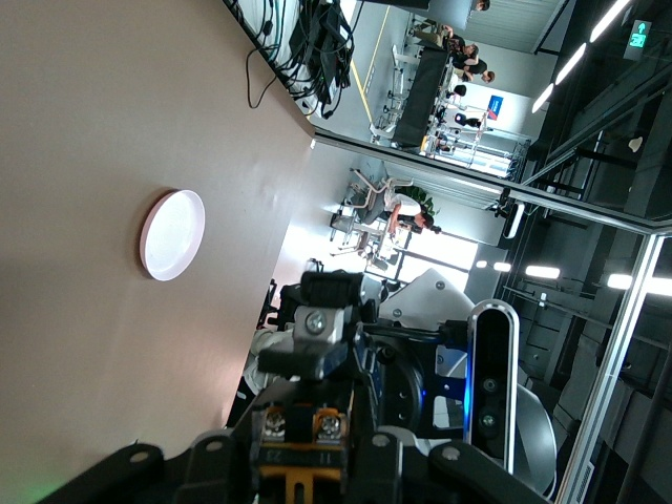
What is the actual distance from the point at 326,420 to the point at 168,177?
73.4cm

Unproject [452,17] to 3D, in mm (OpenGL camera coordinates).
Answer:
(306, 649, -1094)

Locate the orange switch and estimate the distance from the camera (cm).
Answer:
(298, 455), 11.1 cm

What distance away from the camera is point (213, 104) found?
817 mm

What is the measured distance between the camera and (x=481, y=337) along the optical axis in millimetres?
212

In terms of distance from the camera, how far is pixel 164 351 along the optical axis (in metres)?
0.93

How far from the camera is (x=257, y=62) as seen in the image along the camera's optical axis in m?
0.93

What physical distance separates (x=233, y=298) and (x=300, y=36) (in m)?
0.76

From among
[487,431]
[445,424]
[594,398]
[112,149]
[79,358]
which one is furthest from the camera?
[594,398]

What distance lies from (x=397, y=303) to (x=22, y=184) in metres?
0.49

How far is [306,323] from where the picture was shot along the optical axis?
0.14m

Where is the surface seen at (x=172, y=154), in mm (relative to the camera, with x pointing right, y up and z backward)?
(-305, 186, -742)

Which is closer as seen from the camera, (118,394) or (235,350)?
(118,394)

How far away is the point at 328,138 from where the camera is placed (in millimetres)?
1413

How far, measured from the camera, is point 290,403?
0.405ft

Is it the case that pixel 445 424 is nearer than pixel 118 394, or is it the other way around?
pixel 445 424

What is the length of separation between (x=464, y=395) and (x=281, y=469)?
0.434 feet

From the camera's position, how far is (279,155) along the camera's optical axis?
1.24 metres
